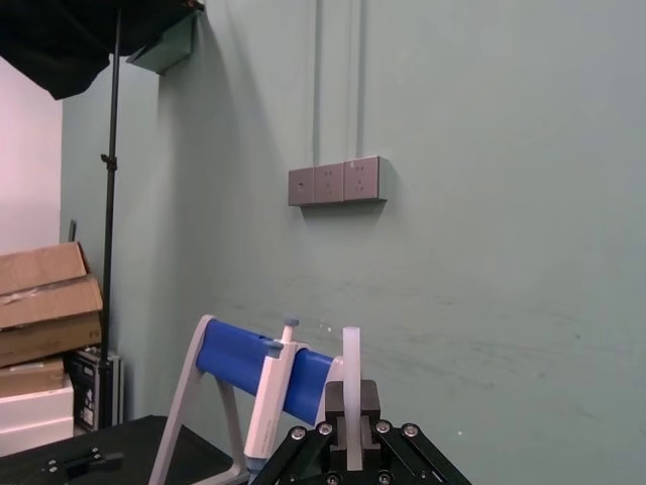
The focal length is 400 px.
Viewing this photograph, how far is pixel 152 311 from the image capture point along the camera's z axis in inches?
58.60

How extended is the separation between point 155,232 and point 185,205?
225 mm

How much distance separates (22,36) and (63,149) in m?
1.519

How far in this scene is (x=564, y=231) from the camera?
0.611m

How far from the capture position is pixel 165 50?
4.407 feet

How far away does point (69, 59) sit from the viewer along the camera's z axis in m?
1.114

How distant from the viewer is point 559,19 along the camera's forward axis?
62.5cm

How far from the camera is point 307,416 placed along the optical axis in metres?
0.407

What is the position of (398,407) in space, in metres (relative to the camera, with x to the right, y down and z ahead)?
(0.142, 0.317, 0.791)

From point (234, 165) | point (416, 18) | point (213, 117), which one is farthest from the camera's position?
point (213, 117)

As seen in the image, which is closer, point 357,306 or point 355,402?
point 355,402

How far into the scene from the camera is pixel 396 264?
0.805 metres

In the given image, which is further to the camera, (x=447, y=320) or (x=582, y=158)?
(x=447, y=320)

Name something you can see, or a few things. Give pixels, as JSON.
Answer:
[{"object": "stirring rod", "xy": [352, 380]}]

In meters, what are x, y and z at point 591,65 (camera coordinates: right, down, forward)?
(0.400, -0.278, 0.595)

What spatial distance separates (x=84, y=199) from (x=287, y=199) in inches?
62.52

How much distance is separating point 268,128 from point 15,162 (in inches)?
77.14

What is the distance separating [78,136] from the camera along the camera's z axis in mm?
2178
